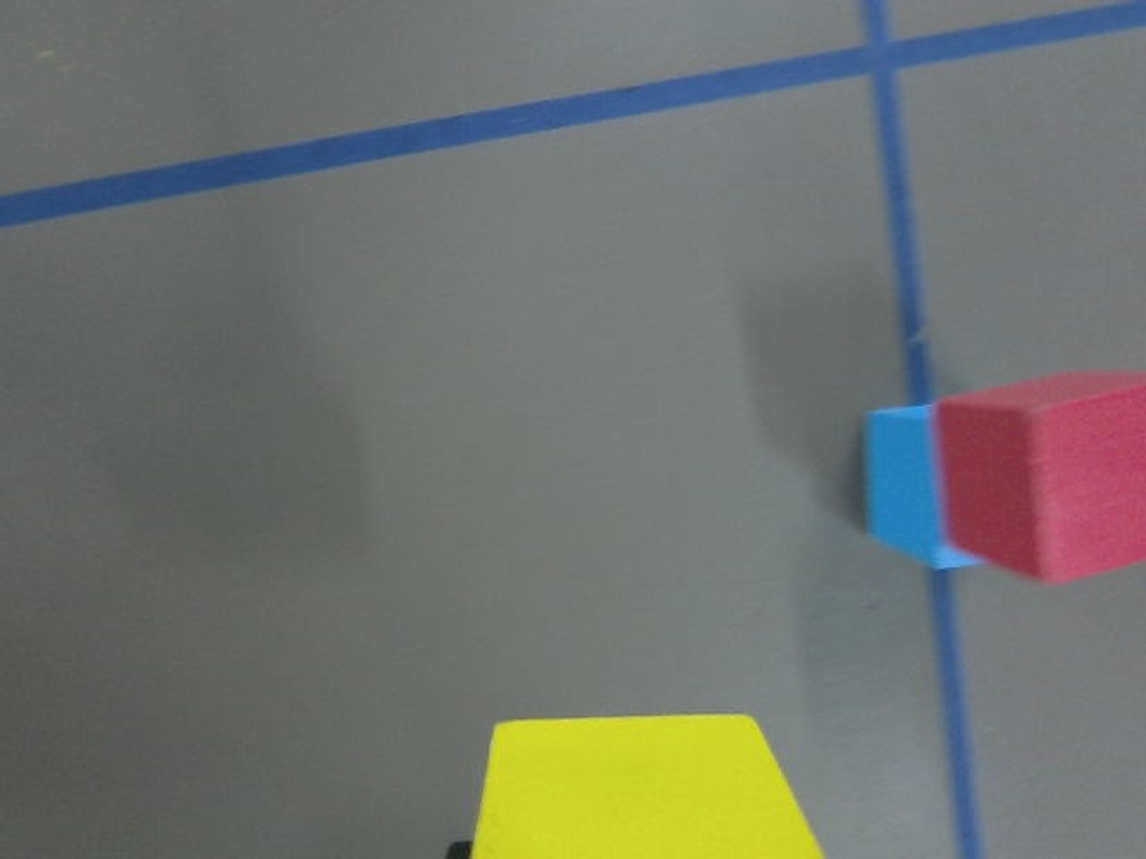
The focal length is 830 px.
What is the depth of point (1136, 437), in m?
0.228
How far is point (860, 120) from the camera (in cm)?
30.9
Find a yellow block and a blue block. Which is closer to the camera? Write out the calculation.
Yellow block: at (641, 786), depth ~ 13.4 cm
Blue block: at (905, 500), depth ~ 29.6 cm
Comparison: 13.4 < 29.6
Closer to the camera: yellow block
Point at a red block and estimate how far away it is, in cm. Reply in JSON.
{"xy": [1044, 455], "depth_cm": 22.6}
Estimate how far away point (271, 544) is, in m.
0.298
